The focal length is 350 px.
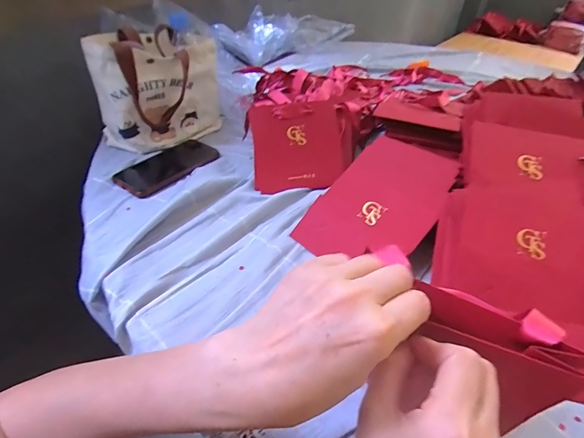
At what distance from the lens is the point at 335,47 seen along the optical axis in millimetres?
1085

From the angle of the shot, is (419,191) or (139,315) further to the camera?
(419,191)

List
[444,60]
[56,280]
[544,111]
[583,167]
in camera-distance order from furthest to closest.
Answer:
1. [444,60]
2. [56,280]
3. [544,111]
4. [583,167]

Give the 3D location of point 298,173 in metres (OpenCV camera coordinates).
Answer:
(0.010, -0.072, 0.552)

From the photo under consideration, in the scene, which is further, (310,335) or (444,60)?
(444,60)

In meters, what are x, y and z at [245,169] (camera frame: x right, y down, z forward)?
(-0.081, -0.086, 0.603)

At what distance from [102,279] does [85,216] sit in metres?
0.125

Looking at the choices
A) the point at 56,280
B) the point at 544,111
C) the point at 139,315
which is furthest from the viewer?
the point at 56,280

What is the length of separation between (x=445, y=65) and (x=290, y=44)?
50.1 cm

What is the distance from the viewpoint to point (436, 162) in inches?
19.44

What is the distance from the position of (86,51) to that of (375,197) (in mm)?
491

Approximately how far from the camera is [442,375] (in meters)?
0.182

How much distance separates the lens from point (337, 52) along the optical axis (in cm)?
109.5

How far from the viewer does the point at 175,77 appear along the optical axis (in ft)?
1.916

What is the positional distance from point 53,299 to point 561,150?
801 mm

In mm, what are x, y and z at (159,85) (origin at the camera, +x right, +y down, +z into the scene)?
(-216, -218, 575)

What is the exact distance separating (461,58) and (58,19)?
109.9 centimetres

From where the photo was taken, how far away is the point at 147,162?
58.9 centimetres

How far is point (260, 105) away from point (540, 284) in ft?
1.427

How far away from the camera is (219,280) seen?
40.8cm

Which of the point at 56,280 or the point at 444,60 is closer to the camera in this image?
the point at 56,280

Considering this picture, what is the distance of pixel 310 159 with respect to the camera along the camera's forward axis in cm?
55.5

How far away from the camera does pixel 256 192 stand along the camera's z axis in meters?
0.543
